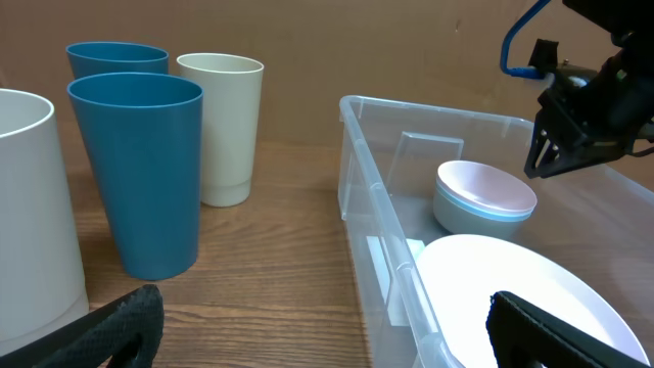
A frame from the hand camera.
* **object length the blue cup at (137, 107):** 17.9 cm
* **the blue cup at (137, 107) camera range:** 21.3 cm
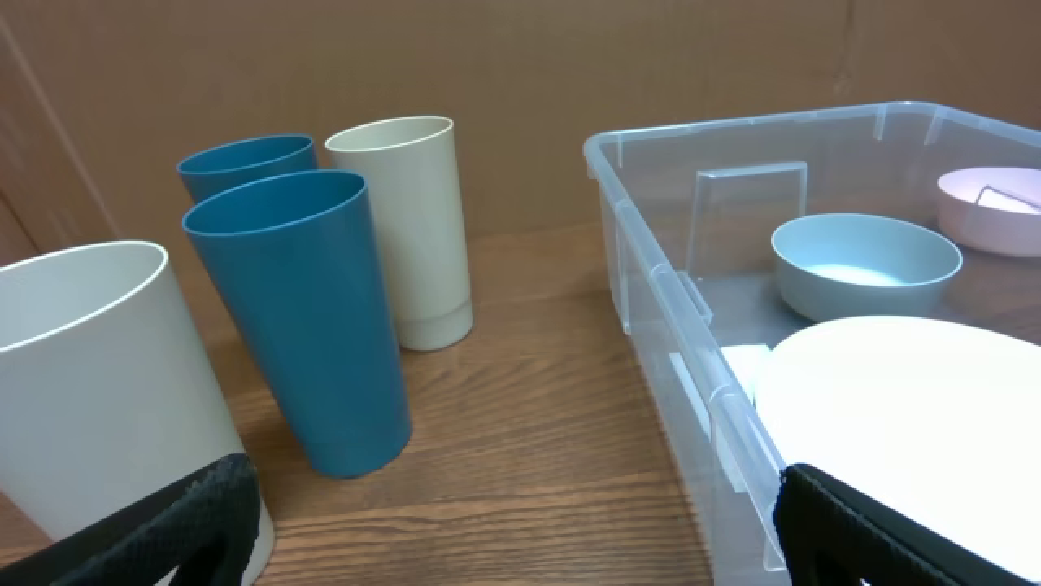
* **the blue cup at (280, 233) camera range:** 23.1 cm
